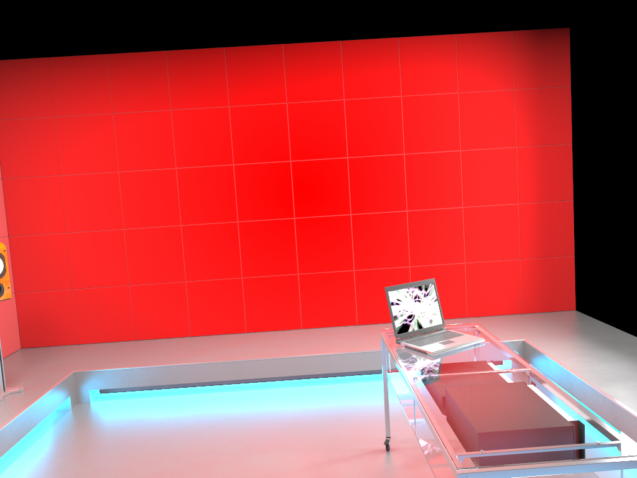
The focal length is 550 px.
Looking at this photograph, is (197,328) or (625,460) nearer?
(625,460)

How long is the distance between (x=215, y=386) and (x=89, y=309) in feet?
4.72

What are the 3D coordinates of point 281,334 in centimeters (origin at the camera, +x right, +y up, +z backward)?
(-32, -83, -482)

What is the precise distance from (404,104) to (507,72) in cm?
94

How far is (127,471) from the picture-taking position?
306 centimetres

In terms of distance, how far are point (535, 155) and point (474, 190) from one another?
621 mm

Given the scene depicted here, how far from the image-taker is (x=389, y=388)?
407 centimetres

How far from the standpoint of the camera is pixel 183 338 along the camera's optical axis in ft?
16.0

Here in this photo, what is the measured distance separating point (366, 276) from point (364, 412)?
1.51 meters

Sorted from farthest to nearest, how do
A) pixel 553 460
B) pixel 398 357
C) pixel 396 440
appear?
pixel 396 440 → pixel 398 357 → pixel 553 460

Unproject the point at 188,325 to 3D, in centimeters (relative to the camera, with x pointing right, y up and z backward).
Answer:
(-116, -77, -492)

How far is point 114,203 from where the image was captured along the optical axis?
4.81 m

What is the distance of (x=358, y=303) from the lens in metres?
4.95

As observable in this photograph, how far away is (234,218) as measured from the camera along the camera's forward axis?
191 inches

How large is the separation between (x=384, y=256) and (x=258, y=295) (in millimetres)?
1175

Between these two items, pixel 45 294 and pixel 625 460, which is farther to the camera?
pixel 45 294

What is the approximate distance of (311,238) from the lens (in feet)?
16.0

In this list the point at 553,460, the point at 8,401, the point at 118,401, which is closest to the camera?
the point at 553,460

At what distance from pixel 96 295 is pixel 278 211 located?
177 cm

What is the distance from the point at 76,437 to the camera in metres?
3.56

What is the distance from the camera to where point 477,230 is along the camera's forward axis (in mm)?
4924

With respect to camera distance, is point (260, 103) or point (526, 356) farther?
point (260, 103)

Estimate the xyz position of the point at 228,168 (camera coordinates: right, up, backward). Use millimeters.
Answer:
(-784, 616, -4812)
